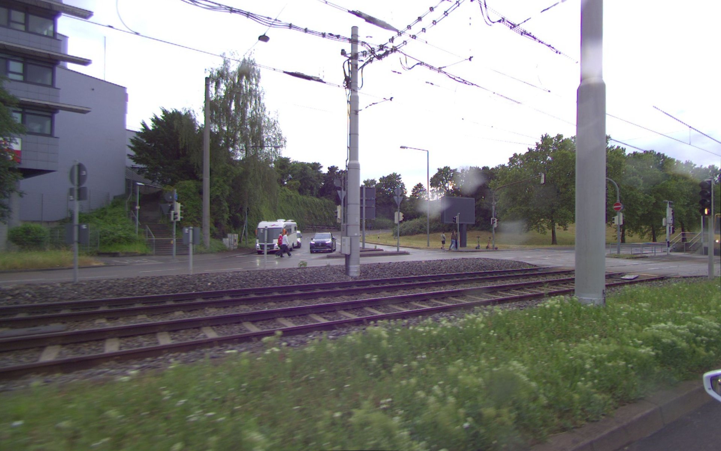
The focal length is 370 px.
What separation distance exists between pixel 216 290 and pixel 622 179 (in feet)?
216

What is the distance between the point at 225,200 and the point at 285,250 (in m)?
10.7

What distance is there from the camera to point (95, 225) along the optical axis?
2808 cm

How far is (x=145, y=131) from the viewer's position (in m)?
38.5

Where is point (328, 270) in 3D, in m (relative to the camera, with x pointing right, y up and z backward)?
(-1.19, -1.39, -12.75)

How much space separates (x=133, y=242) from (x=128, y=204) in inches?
524

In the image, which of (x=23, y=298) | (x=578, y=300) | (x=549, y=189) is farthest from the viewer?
(x=549, y=189)

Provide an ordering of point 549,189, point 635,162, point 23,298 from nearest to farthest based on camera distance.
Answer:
1. point 23,298
2. point 549,189
3. point 635,162

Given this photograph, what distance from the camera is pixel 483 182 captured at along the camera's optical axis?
7190 cm

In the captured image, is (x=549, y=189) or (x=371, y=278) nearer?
(x=371, y=278)

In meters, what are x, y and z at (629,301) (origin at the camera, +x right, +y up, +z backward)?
(3.93, -1.04, -5.44)

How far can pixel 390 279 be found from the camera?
1209 centimetres

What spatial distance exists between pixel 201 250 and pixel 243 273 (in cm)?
1867

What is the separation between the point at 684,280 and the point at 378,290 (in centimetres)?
679

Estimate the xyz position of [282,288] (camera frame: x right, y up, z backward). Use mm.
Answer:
(-2253, -1614, -10276)

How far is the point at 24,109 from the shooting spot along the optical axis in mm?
26608

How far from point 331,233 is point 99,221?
18305mm

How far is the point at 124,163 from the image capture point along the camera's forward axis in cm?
4180

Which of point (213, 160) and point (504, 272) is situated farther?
point (213, 160)

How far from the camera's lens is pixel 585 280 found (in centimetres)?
644

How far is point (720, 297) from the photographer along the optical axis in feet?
18.7

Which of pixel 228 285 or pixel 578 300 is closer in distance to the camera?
pixel 578 300

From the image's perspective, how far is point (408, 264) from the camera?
48.2 ft
